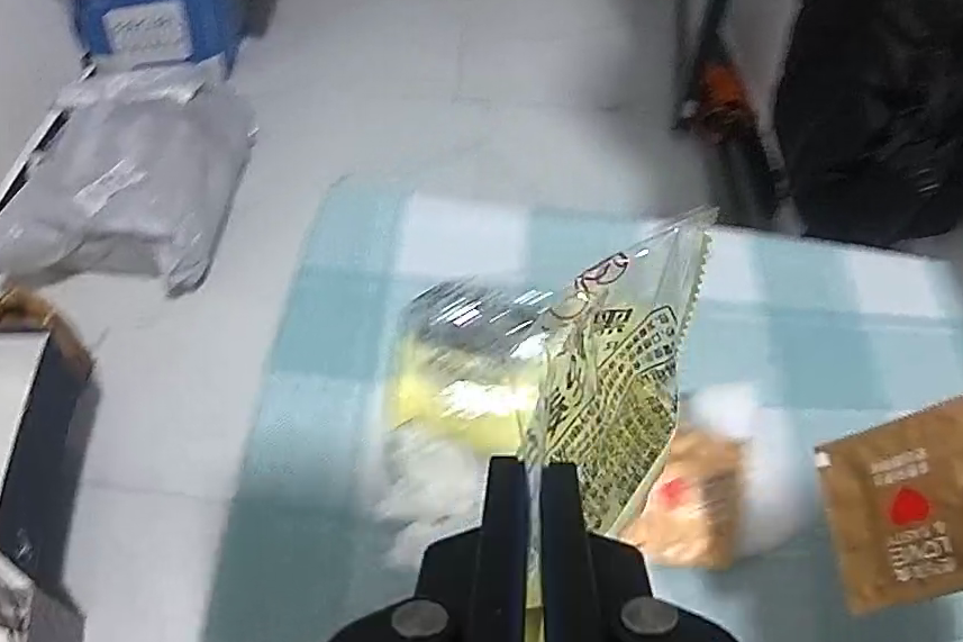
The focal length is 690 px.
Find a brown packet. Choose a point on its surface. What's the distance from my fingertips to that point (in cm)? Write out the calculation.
Where the fingertips would meet: pixel (524, 494), depth: about 13.1 cm
Brown packet: pixel (686, 523), depth: about 29.4 cm
Forward = object depth - fingertip depth = 29.4 - 13.1 = 16.3 cm
Right of the fingertips: about 7.2 cm
Down from the fingertips: about 5.9 cm
Straight-line distance = sqrt(forward^2 + right^2 + down^2) = sqrt(16.3^2 + 7.2^2 + 5.9^2) = 18.8 cm
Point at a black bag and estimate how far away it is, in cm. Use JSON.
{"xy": [905, 36], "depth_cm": 45.0}
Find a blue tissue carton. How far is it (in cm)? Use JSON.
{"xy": [148, 0], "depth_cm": 96.6}
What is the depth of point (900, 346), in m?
0.384
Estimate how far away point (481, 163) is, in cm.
106.8
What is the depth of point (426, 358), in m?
0.332
